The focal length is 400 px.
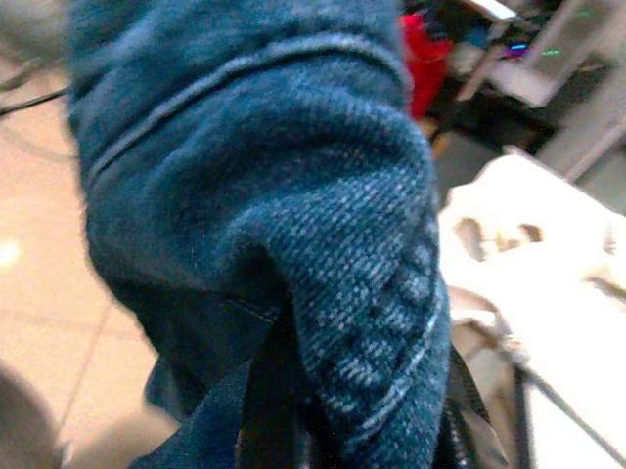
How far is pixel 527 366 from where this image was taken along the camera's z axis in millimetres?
276

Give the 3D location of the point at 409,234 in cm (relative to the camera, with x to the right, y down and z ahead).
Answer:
(1.6, 0.0, 6.2)

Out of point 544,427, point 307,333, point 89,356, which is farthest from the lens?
point 89,356

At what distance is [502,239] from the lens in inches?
15.72

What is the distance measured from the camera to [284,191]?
6.4cm

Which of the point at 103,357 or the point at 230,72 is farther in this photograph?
the point at 103,357

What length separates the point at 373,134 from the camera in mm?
58

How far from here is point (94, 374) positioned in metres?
0.842

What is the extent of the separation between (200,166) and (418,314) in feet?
0.147

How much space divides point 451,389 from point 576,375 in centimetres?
26.0

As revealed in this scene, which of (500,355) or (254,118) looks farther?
(500,355)

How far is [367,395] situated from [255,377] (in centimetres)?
2.0

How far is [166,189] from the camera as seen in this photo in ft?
0.254

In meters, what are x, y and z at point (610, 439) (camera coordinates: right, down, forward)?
(0.193, 0.132, 0.251)

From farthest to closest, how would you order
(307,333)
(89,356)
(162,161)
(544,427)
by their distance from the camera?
(89,356) → (544,427) → (162,161) → (307,333)

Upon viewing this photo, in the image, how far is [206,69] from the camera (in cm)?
7.3

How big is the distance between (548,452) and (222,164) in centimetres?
27.3

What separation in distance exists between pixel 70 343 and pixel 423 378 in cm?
99.6

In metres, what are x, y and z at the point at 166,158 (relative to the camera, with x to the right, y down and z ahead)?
(-0.028, -0.014, 0.077)

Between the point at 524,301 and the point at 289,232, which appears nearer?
the point at 289,232

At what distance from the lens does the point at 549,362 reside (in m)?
0.264

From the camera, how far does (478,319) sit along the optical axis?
297 millimetres
